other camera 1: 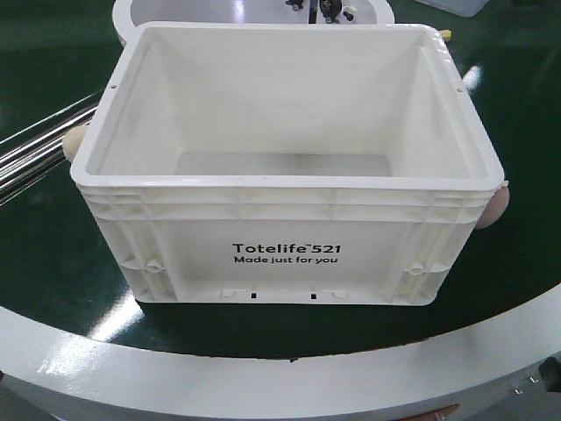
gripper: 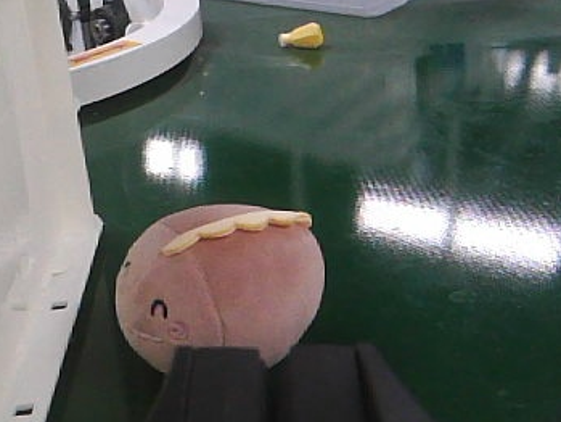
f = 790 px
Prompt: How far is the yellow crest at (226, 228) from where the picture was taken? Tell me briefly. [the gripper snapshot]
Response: Approximately 33.1 cm.

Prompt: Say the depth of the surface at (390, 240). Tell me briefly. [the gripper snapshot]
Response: About 47.5 cm from the camera.

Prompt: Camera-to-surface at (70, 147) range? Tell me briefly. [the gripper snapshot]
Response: Roughly 43.9 cm from the viewpoint.

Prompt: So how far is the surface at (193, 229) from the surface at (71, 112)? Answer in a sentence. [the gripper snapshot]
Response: They're about 13.6 cm apart.

